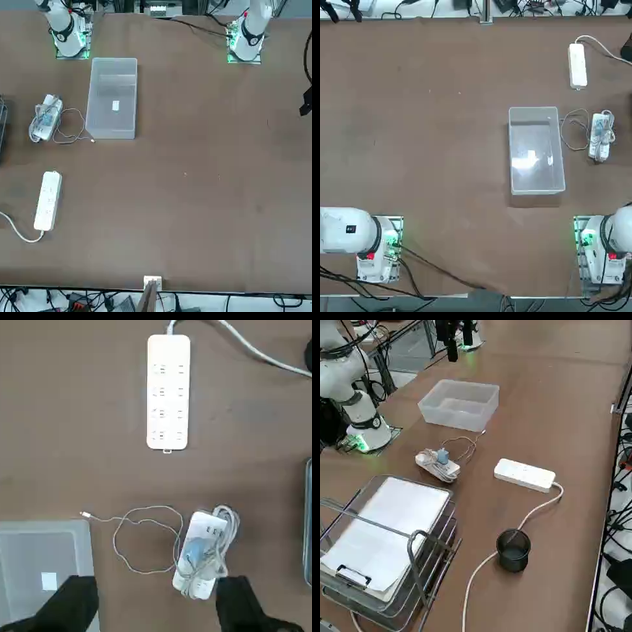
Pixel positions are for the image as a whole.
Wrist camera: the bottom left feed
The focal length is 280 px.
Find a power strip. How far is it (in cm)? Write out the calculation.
Location: (168, 393)
Edge pixels: (147, 393), (189, 394)
Size in pixels = sqrt((189 - 147)^2 + (394 - 393)^2) = 42 px
Actual size ≈ 8.0 cm
Depth = focal length * actual size / size in pixels = 280 * 8.0 / 42 = 53.3 cm
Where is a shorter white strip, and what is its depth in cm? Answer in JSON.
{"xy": [202, 552], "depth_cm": 57.0}
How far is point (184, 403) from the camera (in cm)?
53.5
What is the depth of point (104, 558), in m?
0.632
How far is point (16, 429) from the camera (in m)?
0.578
